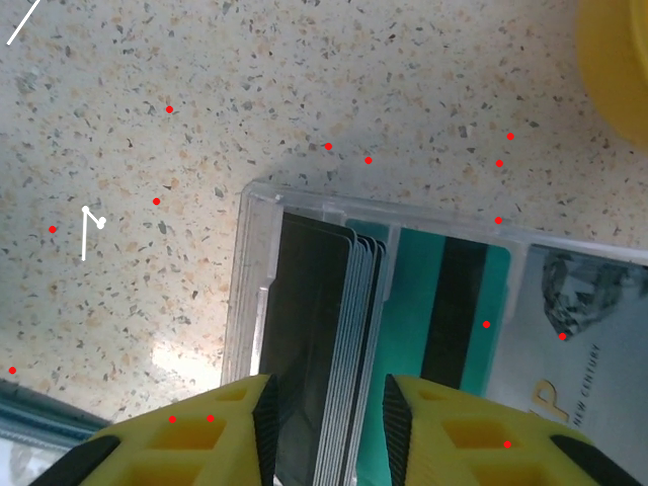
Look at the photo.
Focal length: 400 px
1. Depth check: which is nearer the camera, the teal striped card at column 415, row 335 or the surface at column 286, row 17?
the teal striped card at column 415, row 335
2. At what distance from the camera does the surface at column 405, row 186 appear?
6.2 inches
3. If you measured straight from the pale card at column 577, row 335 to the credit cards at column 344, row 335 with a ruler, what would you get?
2.6 inches
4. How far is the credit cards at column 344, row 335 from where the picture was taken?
4.2 inches
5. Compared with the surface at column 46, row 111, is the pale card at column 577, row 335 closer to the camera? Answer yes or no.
yes
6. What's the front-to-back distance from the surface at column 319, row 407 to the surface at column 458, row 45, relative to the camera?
1.5 inches
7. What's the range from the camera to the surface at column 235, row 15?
5.8 inches
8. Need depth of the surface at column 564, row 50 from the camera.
5.9 inches
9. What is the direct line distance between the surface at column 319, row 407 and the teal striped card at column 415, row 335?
1.4 inches
